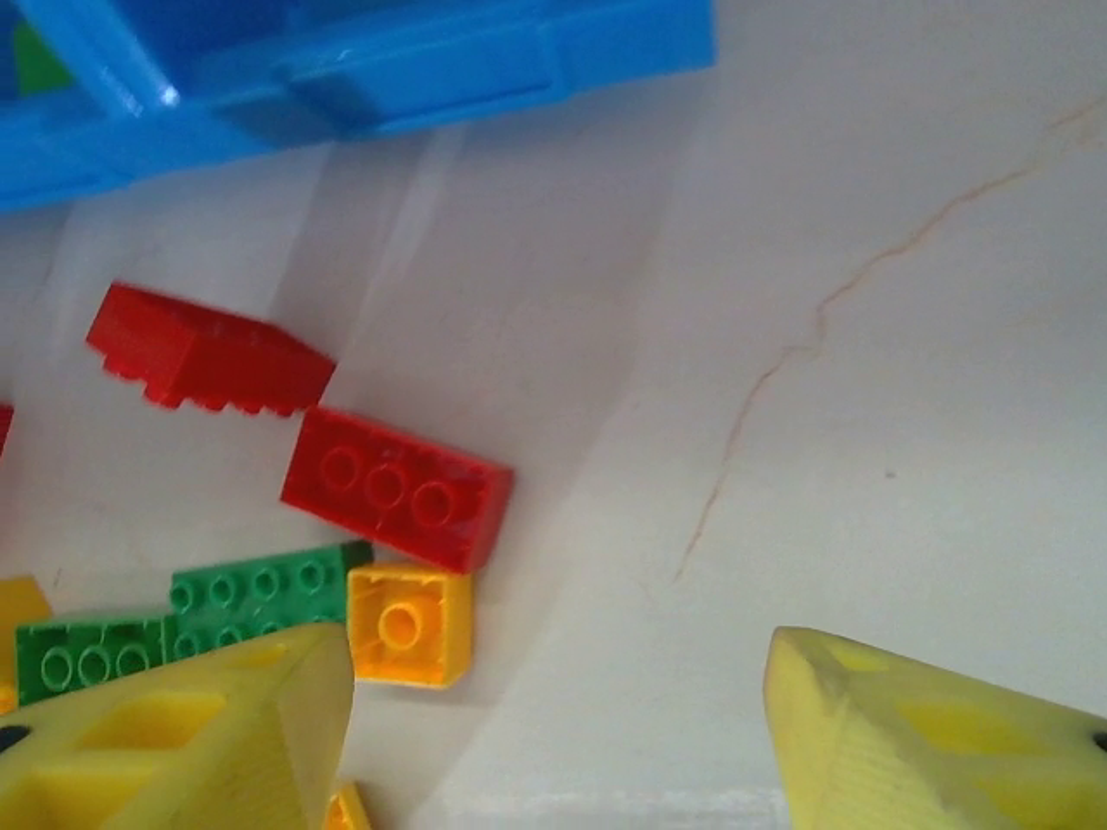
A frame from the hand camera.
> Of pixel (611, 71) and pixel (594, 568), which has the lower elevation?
pixel (594, 568)
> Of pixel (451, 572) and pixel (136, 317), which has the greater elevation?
pixel (136, 317)
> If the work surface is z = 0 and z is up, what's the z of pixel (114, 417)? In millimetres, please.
0 mm
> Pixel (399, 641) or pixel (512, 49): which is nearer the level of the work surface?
pixel (399, 641)
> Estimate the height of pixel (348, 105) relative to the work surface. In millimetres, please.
38 mm
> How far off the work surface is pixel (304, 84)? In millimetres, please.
50 mm
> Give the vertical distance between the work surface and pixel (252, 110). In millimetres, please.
48 mm
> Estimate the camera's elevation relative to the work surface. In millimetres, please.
201 mm
